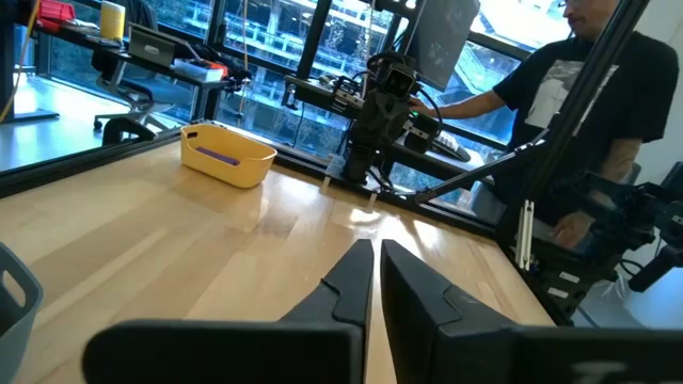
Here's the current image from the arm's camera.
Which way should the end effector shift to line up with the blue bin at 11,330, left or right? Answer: left
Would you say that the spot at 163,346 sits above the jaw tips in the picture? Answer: no
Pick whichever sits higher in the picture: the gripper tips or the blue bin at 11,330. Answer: the gripper tips
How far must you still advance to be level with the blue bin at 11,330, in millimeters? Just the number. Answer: 71
